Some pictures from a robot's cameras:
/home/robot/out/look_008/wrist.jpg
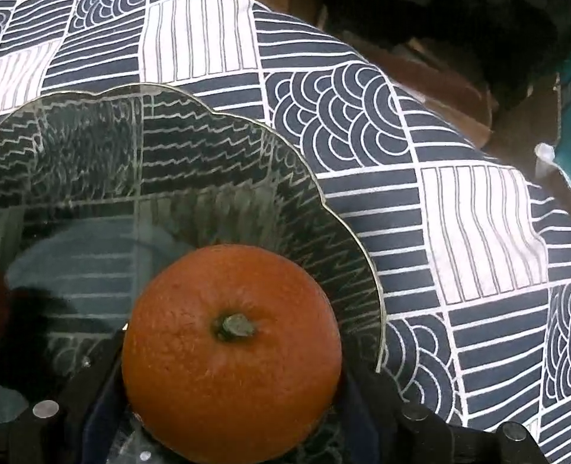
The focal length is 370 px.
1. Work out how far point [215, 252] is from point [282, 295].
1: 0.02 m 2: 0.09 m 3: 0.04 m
1
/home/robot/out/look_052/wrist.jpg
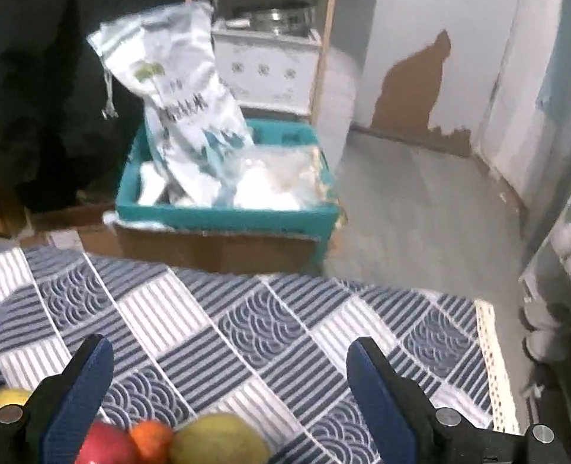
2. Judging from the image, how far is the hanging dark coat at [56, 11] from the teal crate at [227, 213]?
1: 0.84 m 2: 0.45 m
2
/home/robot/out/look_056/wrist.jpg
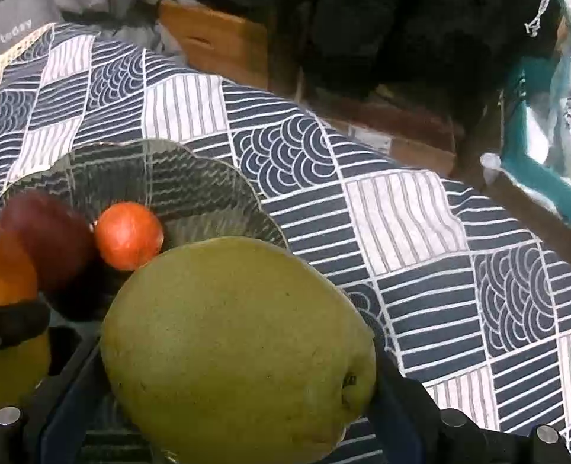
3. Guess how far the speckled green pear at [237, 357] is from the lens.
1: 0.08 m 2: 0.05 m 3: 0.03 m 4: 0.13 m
1
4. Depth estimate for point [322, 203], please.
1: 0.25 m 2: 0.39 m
1
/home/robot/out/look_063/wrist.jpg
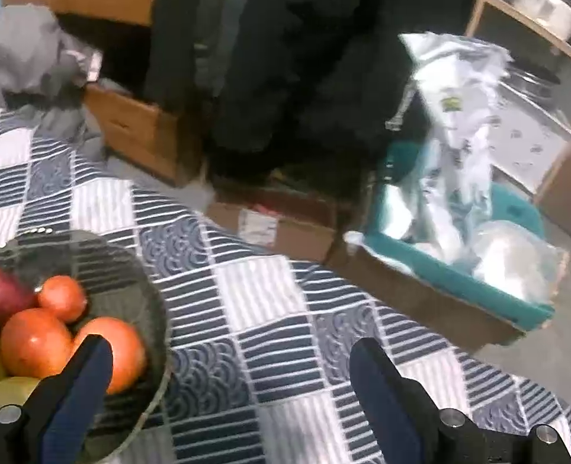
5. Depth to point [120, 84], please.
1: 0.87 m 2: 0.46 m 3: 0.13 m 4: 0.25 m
1
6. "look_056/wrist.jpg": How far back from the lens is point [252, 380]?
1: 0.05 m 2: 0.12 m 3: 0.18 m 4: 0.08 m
4
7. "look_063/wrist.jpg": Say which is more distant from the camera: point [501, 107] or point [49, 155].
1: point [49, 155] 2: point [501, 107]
2
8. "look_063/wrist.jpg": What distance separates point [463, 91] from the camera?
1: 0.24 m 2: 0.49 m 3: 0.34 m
2
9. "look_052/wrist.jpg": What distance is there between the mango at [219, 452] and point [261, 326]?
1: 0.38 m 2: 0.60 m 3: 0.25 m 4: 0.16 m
4
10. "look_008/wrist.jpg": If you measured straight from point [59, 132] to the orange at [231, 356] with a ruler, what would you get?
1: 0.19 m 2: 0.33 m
1
